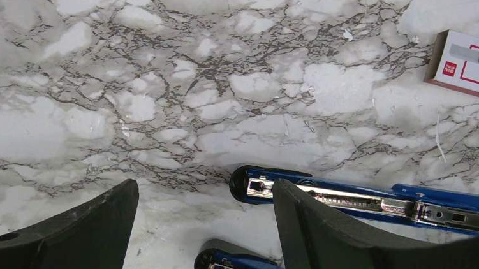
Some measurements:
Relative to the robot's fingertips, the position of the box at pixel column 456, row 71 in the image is higher.
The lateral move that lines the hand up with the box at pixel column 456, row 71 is 191 millimetres to the right.
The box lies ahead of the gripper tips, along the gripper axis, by 100 millimetres.
